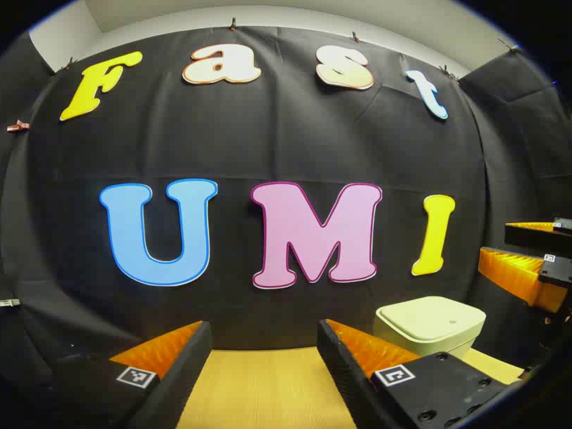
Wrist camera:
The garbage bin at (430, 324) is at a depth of 32.2 centimetres.
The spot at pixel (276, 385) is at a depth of 43.6 centimetres.
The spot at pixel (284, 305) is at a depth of 57.7 centimetres.
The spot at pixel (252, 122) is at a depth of 53.8 centimetres.
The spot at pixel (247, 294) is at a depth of 55.2 centimetres.
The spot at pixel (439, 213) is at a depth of 63.9 centimetres.
